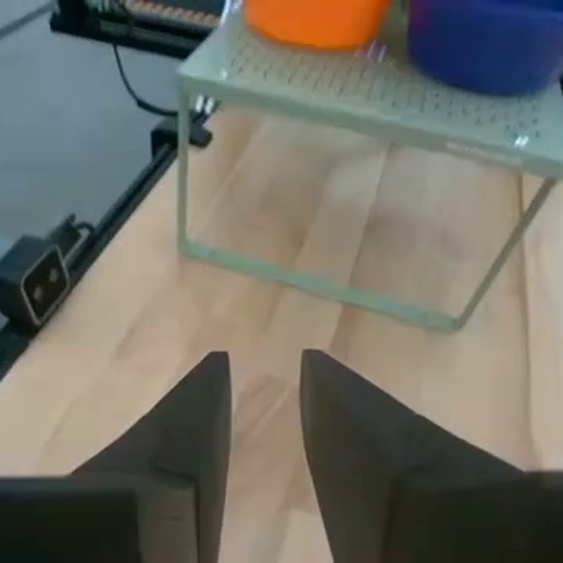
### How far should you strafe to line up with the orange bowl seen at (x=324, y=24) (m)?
Approximately 0.053 metres right.

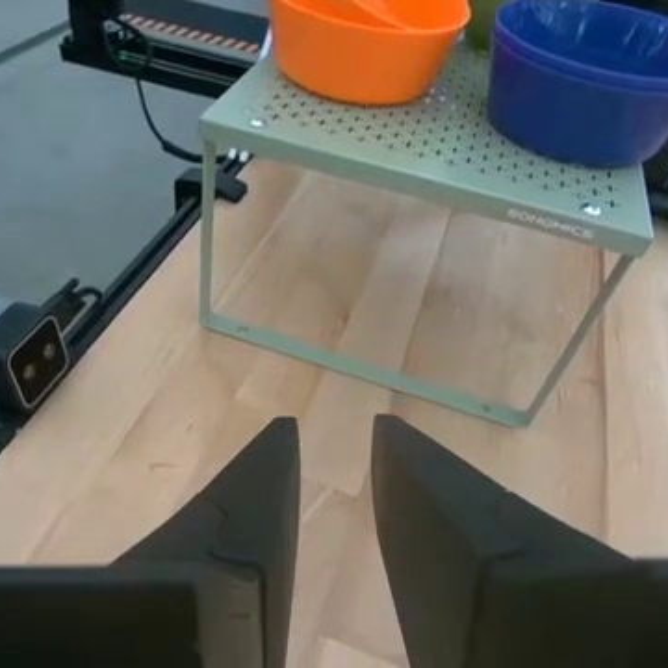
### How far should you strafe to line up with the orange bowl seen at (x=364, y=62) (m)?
Approximately 0.032 metres right.

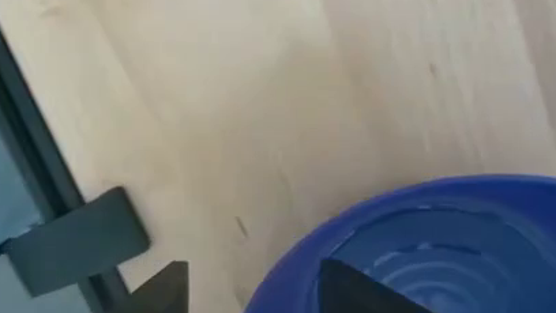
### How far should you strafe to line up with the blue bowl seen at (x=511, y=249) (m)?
Approximately 0.078 metres right.

